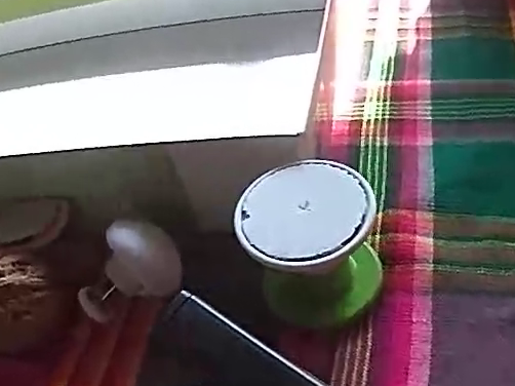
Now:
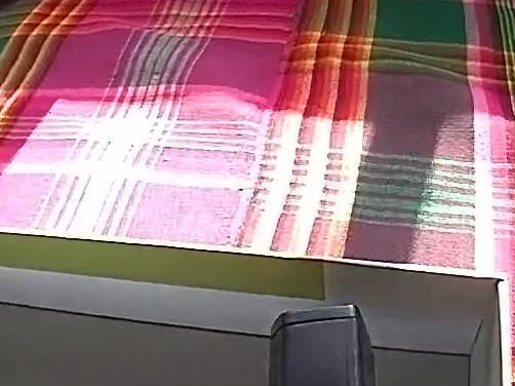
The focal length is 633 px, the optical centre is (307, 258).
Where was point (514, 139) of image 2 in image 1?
out of view
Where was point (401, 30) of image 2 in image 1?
out of view
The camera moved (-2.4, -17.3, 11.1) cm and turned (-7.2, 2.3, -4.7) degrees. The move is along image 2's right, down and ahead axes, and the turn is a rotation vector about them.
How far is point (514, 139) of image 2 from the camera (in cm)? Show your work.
In image 1: out of view, so can't triangulate
Estimated depth ≈ 19.4 cm
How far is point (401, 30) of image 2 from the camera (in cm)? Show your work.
In image 1: out of view, so can't triangulate
Estimated depth ≈ 23.7 cm
